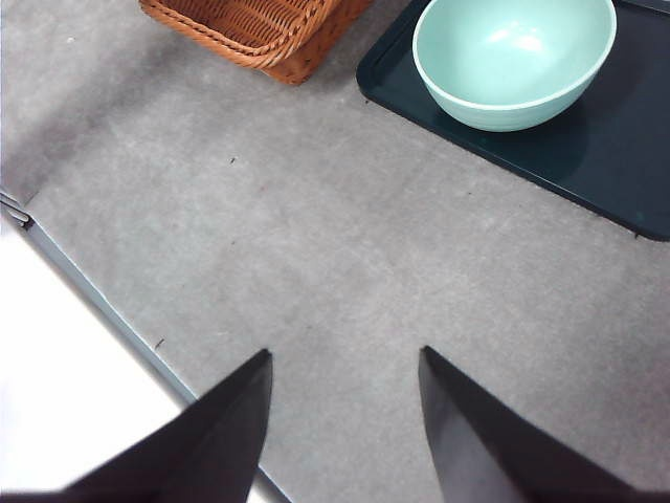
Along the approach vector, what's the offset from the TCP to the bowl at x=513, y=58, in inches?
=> 10.7 inches
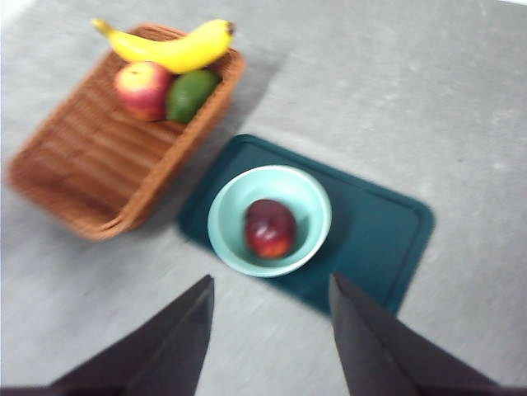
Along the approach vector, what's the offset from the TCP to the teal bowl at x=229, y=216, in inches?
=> 10.5 inches
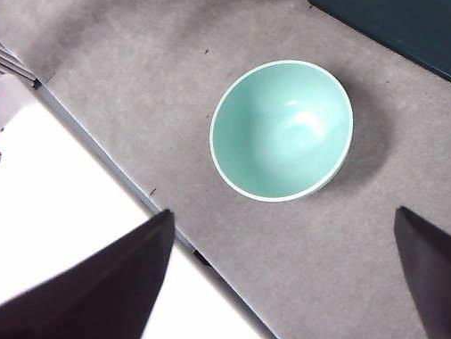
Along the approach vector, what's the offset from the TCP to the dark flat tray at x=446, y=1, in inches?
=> 11.1 inches
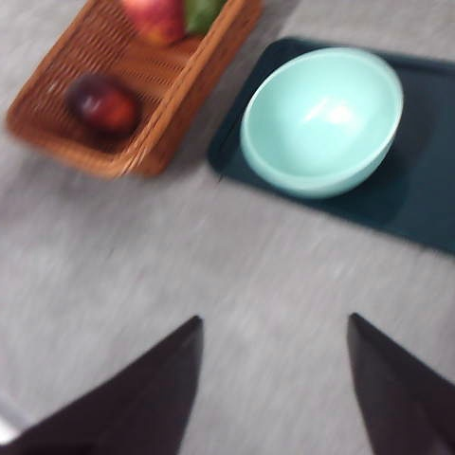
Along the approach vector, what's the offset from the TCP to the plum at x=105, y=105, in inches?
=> 12.4 inches
